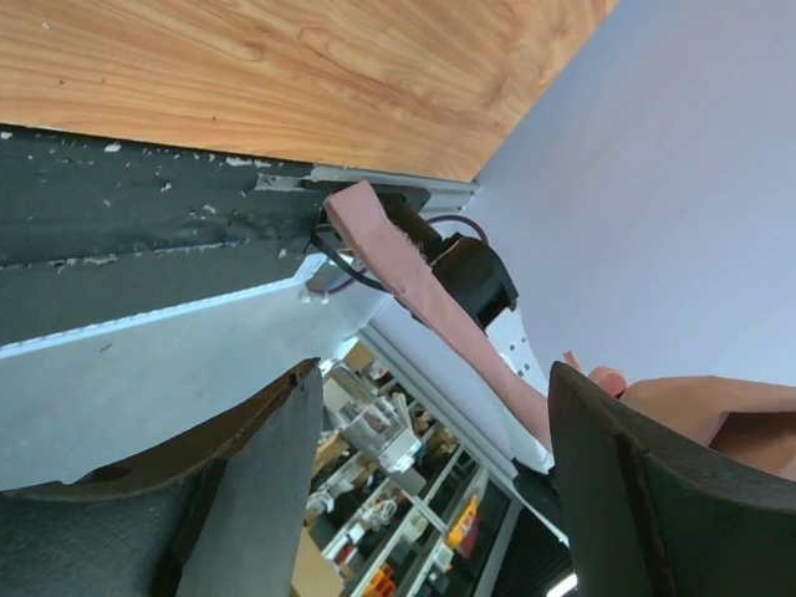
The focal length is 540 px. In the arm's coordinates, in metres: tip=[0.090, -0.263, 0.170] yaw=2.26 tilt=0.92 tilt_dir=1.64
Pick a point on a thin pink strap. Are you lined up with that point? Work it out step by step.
Thin pink strap: at (377, 241)
Going straight down, the gripper lands at: (63, 11)
Error right in the image ≈ 0.052 m
Error up in the image ≈ -0.234 m
Image right, in the arm's axes = (cos(yaw), sin(yaw)) = (cos(2.26), sin(2.26)) = (-0.636, 0.772)
Image up, in the arm's axes = (-sin(yaw), cos(yaw)) = (-0.772, -0.636)
Move = error right · image right + error up · image up = 0.052 · (-0.636, 0.772) + (-0.234) · (-0.772, -0.636) = (0.148, 0.189) m
New position = tip + move = (0.090, -0.263) + (0.148, 0.189) = (0.238, -0.074) m
Distance to move = √(0.148² + 0.189²) = 0.240 m
Lined up (within 0.02 m)? 0.240 ≥ 0.02, so no
